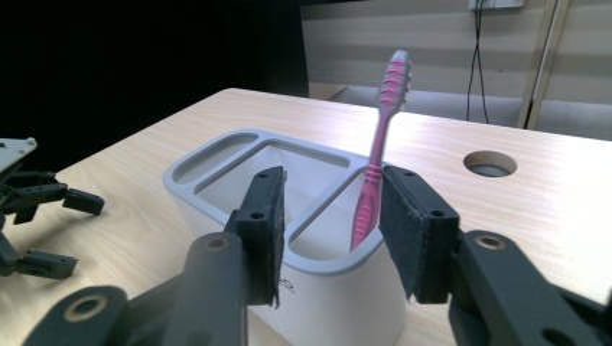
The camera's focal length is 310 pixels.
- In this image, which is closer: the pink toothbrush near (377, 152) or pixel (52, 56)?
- The pink toothbrush near (377, 152).
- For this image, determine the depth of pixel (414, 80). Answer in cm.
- 148.7 centimetres.
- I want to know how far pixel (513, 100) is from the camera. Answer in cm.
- 140.8 centimetres.
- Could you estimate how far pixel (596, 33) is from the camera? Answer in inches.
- 41.3 inches.
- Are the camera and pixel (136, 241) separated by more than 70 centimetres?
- Nope.
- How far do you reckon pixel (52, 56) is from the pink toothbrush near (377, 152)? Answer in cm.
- 130.8 centimetres.
